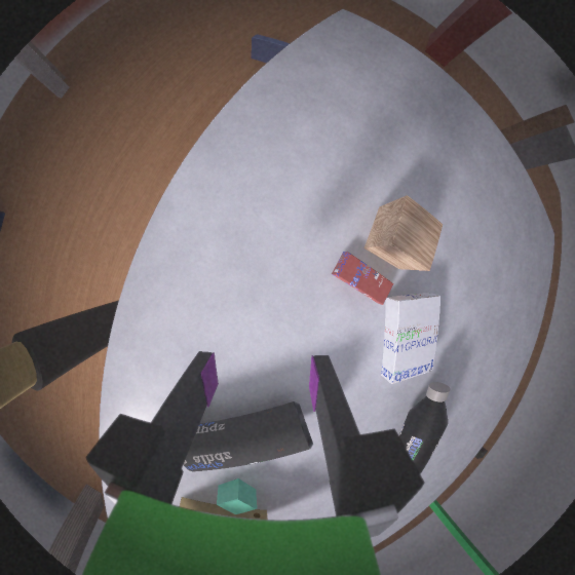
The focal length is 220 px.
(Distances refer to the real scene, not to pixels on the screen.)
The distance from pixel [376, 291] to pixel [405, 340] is 0.060 m.
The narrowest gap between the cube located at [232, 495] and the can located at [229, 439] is 0.071 m.
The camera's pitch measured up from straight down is 10°.
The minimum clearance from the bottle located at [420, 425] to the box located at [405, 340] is 0.023 m.
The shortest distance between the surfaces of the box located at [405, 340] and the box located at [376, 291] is 0.005 m.
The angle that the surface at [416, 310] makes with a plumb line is 90°.
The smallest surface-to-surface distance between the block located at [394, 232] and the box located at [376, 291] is 0.015 m.
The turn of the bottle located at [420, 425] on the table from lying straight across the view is 85°.
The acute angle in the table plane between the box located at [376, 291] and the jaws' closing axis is 28°.
